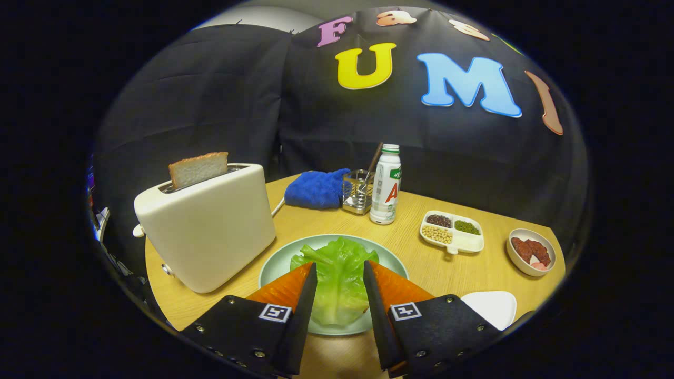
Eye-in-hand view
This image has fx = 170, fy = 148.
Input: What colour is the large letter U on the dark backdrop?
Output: The letter U is yellow.
Input: Find the depth of the spot at pixel (333, 299). In cm, please. Number only.
Output: 14.7
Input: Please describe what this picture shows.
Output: A wide-angle view shows a two-jawed gripper in front of a wooden table set with food items, a plate, a bottle and a kitchen appliance, with decorative letters on a dark fabric backdrop behind it.
Input: Could you figure out which of the blue cloth @ (316, 188) and the white bottle @ (386, 185) is farther away?
Output: blue cloth
Input: For this image, is the spot at pixel (271, 295) less than 3.2 cm away from the camera?
Output: no
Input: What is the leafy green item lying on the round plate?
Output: A piece of lettuce.
Input: Less than 40 cm between the lens and the wooden table @ (447, 268)?
Output: yes
